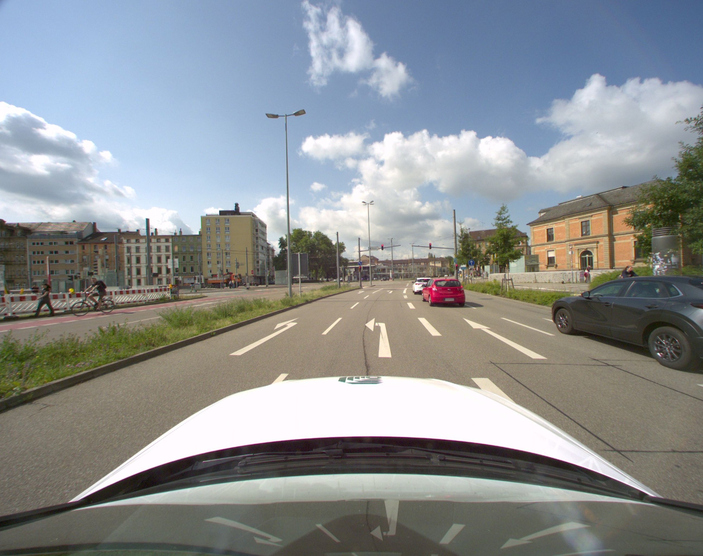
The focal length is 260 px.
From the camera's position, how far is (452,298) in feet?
42.8

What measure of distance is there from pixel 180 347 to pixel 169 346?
0.71ft

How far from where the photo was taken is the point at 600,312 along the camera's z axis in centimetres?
572

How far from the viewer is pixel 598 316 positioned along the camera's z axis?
5859 mm

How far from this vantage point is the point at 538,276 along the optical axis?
1290 inches

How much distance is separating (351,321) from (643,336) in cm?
694

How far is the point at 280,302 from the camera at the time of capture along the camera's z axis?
45.6 feet

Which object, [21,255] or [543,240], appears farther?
[21,255]

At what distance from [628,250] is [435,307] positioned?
44.3m

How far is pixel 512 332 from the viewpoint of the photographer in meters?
7.15

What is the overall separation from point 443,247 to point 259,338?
3508 centimetres

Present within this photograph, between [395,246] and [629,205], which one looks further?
[395,246]

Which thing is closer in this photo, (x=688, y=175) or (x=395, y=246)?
(x=688, y=175)

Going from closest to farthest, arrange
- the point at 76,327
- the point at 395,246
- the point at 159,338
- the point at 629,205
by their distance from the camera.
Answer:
the point at 159,338 < the point at 629,205 < the point at 76,327 < the point at 395,246

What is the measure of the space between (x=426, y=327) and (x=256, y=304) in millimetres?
8892

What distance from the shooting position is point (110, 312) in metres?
14.1

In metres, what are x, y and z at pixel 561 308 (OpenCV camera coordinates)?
(5.56, 0.86, 7.14)

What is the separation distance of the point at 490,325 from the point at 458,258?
2416 centimetres

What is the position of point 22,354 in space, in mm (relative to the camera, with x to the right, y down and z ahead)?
(-5641, 1305, 4445)

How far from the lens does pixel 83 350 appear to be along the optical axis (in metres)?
5.54

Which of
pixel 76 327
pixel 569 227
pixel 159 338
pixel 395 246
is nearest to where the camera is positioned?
pixel 159 338

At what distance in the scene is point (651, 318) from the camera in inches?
178

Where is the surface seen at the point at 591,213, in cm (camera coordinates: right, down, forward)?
(3753, -994, 4190)
